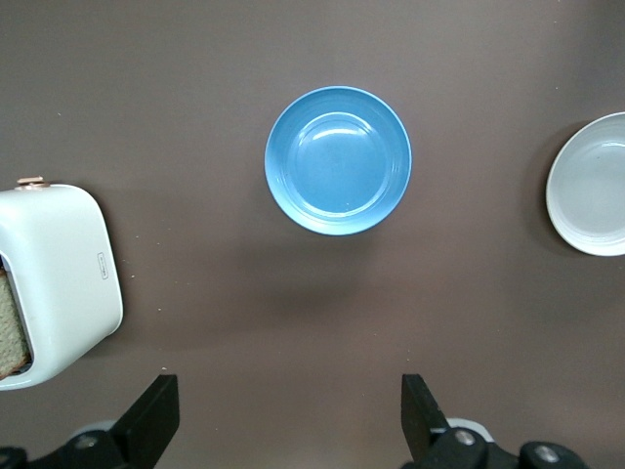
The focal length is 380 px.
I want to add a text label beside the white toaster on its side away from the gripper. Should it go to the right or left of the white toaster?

Left.

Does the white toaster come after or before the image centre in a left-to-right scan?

Before.

